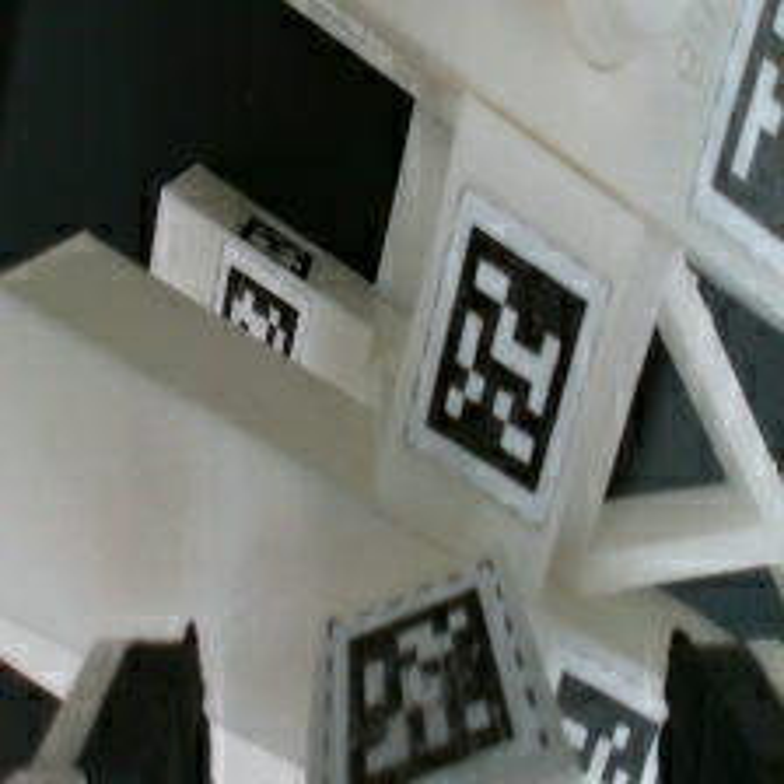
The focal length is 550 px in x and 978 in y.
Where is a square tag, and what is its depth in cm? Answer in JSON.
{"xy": [516, 320], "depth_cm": 8.6}
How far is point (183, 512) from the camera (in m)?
0.086
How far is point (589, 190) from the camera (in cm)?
8.4
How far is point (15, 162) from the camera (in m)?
0.175
